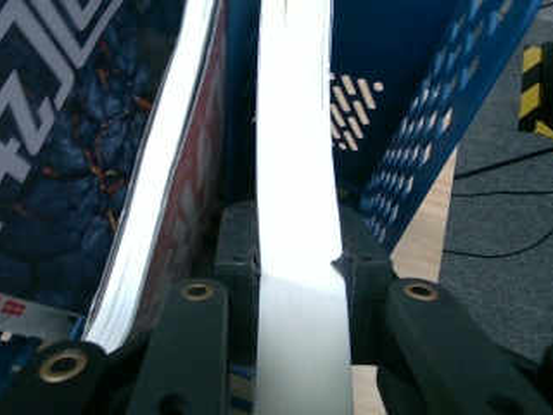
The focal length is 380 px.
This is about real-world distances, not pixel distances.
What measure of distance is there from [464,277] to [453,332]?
1005mm

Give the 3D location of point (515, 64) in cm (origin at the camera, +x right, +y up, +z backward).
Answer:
(74.2, 44.4, -120.7)

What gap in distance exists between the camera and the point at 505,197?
1036 millimetres

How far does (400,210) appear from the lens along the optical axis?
0.600ft

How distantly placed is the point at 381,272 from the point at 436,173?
0.082 meters

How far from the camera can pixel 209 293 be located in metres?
0.073

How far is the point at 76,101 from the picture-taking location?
158 millimetres

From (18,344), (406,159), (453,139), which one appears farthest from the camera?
(18,344)

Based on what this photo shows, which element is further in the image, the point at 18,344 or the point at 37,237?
the point at 18,344

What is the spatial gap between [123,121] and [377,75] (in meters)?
0.158

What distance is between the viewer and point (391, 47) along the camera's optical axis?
0.723 ft

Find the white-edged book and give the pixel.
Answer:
(294,172)

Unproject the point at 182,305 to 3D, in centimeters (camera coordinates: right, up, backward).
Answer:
(-1.8, -1.8, -6.9)

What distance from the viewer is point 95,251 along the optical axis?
7.50 inches

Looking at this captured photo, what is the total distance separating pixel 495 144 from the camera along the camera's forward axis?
109.8 cm

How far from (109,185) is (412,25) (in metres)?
0.182

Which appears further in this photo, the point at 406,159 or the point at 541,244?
the point at 541,244

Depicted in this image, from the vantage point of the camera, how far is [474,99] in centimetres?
12.4
